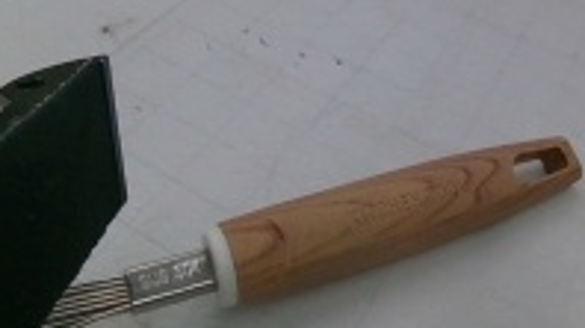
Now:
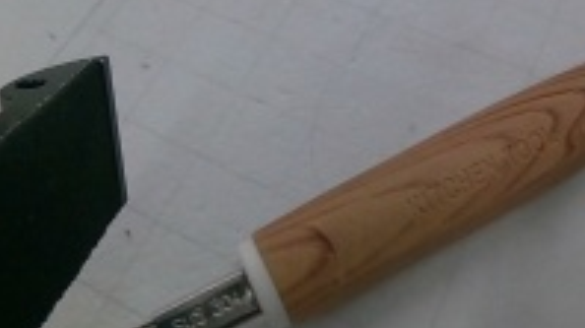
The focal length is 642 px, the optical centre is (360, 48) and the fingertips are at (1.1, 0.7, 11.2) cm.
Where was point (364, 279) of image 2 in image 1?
[303, 275]
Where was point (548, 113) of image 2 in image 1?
[463, 170]
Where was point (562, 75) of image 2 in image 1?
[476, 151]
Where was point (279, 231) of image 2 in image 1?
[241, 221]
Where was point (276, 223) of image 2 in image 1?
[239, 217]
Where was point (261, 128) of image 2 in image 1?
[229, 166]
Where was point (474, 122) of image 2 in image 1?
[404, 171]
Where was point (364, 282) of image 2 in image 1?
[302, 280]
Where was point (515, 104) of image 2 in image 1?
[438, 164]
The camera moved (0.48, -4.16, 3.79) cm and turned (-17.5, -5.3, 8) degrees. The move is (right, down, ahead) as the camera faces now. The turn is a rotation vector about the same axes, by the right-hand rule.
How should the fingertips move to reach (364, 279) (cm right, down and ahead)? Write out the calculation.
Match in image 1: (303, 275)
Lens distortion: small
With the camera's turn undone = (303, 275) rotated by (17.5, 5.3, -8) degrees = (381, 72)
Disparity in y = 72 - 279 = -207 px
Pixels from centre = 72 - 48 = 24 px
Depth = (focal length * move down - pixels from centre * move ahead) / disparity = (642 * (-4.16) - 24 * 3.79) / (-207) = (-2670.72 - 90.96) / (-207) = -2761.68 / (-207) = 13.3 cm
Right of the camera = (x - centre x) * depth / focal length = (364 - 360) * 13.3 / 642 = 0.1 cm
Down from the camera = (y - centre y) * depth / focal length = (279 - 48) * 13.3 / 642 = 4.8 cm
Offset = (right, down, depth) - fingertips = (0.1, 4.8, 13.3) - (1.1, 0.7, 11.2) = (-1.0, 4.1, 2.1) cm
Between the fingers? no
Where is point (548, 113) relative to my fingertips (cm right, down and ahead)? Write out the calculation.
Match in image 1: (463, 170)
Lens distortion: small
With the camera's turn undone = (463, 170) rotated by (17.5, 5.3, -8) degrees = (527, -47)
Disparity in y = -47 - 113 = -160 px
Pixels from centre = -47 - 48 = -95 px
Depth = (focal length * move down - pixels from centre * move ahead) / disparity = (642 * (-4.16) - (-95) * 3.79) / (-160) = (-2670.72 - (-360.05)) / (-160) = -2310.67 / (-160) = 14.4 cm
Right of the camera = (x - centre x) * depth / focal length = (548 - 360) * 14.4 / 642 = 4.2 cm
Down from the camera = (y - centre y) * depth / focal length = (113 - 48) * 14.4 / 642 = 1.5 cm
Offset = (right, down, depth) - fingertips = (4.2, 1.5, 14.4) - (1.1, 0.7, 11.2) = (3.1, 0.8, 3.2) cm
Between the fingers? no
